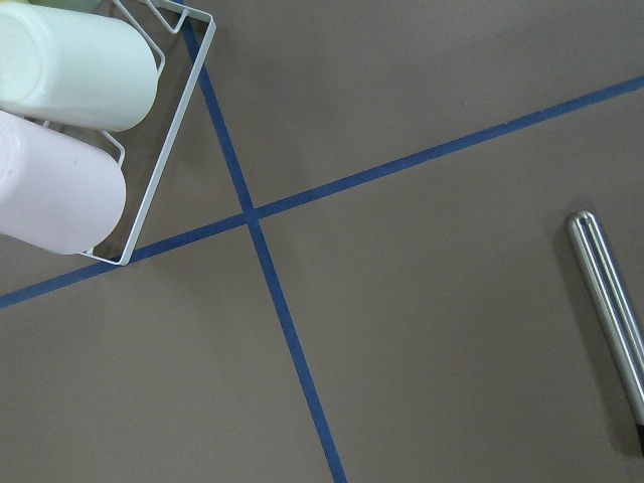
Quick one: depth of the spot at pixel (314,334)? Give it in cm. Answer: 38cm
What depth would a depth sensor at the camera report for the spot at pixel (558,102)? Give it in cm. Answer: 41cm
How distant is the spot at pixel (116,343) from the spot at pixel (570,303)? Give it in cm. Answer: 38cm
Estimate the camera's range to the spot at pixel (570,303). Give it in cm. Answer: 39cm
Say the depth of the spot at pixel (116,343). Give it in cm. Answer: 38cm
